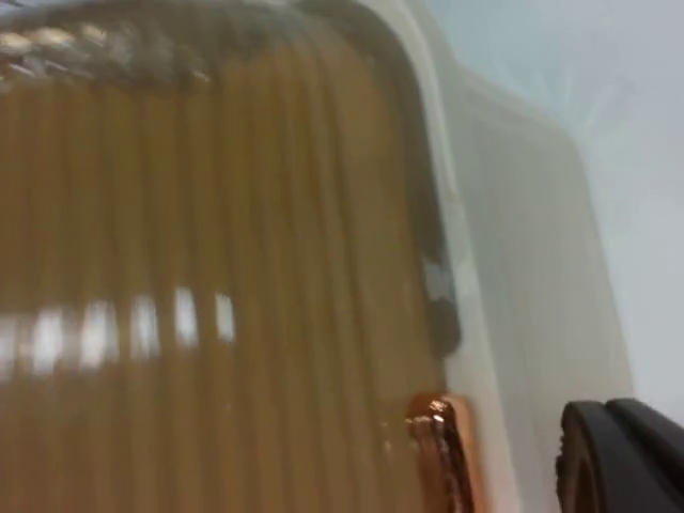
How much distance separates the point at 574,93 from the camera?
286 millimetres

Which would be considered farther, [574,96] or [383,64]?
[574,96]

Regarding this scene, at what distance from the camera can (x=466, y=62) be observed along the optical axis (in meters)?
0.326

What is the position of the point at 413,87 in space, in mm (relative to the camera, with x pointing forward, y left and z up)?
(189, -19, 52)

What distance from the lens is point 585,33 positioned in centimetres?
28.4

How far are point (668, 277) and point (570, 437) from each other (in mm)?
154

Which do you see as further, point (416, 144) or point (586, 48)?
point (586, 48)

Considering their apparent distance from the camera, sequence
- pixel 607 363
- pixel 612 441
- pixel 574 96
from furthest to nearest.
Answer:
1. pixel 574 96
2. pixel 607 363
3. pixel 612 441

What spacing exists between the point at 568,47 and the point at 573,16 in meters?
0.013

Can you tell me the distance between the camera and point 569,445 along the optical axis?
0.128 metres

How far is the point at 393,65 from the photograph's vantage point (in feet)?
0.639

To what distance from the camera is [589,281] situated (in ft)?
0.866

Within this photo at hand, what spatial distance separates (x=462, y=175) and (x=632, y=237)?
0.119 m

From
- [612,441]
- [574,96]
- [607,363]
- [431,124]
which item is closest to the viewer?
[612,441]

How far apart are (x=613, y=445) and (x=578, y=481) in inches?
0.45

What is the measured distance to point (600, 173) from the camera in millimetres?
277

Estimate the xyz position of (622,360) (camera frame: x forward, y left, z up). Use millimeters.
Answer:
(265, -111, -37)

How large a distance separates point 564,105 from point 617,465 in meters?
0.209

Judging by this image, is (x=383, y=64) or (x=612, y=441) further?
(x=383, y=64)

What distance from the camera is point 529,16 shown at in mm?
303

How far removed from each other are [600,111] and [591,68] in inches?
0.76

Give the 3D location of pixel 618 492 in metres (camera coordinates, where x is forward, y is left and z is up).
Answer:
(0.111, -0.046, -0.038)

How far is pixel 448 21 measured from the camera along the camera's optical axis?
0.335 metres
